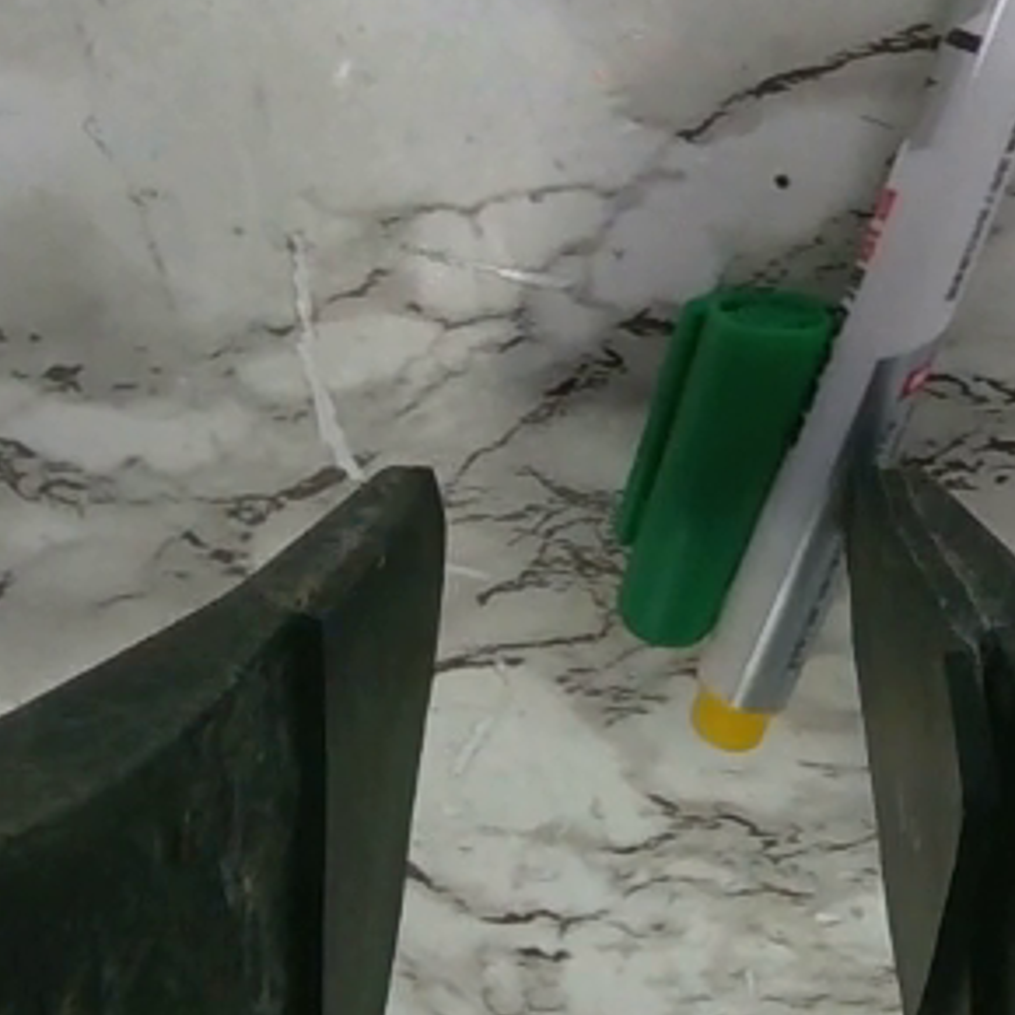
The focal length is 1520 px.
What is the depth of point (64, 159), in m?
0.16
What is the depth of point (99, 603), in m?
0.19
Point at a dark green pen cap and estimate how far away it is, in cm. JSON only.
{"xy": [754, 334], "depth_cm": 14.7}
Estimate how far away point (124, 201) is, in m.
0.16
